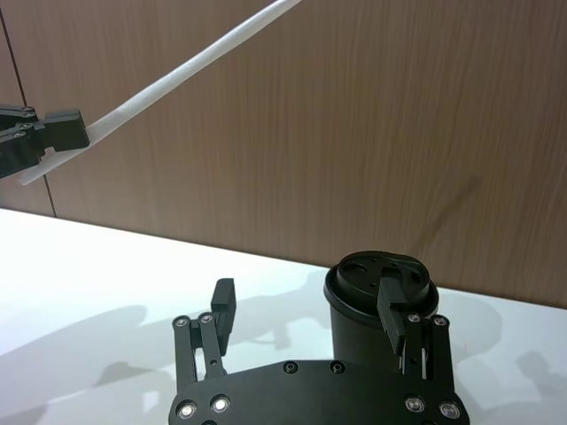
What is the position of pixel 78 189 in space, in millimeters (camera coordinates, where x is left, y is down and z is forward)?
(353, -39, 591)

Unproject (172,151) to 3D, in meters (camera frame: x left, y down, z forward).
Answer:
(0.163, -0.088, 0.501)

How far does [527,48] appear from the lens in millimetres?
329

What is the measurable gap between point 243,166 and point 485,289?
350 millimetres

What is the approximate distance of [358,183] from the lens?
433 mm

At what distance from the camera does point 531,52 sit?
0.329 meters

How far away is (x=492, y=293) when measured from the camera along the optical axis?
0.432 m

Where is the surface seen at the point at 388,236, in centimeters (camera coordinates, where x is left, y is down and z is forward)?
(-13.3, 3.1, 44.8)

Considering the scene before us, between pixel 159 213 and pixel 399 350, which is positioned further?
pixel 159 213

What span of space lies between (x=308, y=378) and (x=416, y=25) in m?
0.362

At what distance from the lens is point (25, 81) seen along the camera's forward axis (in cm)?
53.8

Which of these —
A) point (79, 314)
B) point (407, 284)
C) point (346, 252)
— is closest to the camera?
point (407, 284)

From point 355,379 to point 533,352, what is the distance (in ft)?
1.097

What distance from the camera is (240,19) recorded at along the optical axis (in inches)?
15.79

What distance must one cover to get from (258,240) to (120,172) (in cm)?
24.7

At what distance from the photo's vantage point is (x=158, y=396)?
0.297m

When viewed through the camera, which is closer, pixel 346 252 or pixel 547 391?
pixel 547 391

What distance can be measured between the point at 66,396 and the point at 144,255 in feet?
0.786

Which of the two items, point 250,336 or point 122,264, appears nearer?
point 250,336

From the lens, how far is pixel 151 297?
1.390 ft

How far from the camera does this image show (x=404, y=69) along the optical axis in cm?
36.9

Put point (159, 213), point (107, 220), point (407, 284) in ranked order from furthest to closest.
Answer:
point (107, 220) → point (159, 213) → point (407, 284)

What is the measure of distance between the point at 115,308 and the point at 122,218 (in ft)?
0.719
